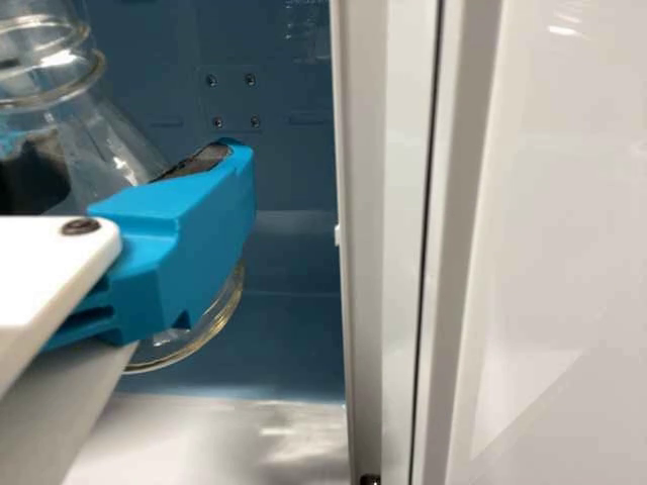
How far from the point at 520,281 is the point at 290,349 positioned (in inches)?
10.74

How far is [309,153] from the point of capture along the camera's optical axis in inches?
13.45

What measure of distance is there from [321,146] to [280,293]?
0.142 metres

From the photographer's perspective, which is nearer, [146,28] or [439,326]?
[439,326]

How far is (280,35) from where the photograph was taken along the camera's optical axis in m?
0.306

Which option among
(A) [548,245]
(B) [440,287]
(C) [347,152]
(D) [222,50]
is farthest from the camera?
(D) [222,50]

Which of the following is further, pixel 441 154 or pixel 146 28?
pixel 146 28

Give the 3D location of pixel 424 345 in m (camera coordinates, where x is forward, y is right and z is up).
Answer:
(0.110, 0.026, -0.025)

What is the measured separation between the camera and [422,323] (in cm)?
11.1

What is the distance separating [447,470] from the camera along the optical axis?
0.399 ft

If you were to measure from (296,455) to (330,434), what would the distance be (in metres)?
0.023

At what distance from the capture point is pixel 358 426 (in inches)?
7.11

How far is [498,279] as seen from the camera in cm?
8.6

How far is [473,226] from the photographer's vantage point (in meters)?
0.091

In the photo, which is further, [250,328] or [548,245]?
[250,328]

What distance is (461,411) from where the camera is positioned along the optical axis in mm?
110

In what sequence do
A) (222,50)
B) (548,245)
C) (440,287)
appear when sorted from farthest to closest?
1. (222,50)
2. (440,287)
3. (548,245)

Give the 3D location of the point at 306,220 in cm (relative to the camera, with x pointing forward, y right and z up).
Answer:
(36.9, -1.1, 1.9)

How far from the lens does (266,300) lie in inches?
15.61

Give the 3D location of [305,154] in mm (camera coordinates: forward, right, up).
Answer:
(343, -11, 70)

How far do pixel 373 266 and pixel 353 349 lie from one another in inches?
1.52

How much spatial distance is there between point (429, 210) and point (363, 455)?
13.1 centimetres

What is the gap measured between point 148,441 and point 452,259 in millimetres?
252
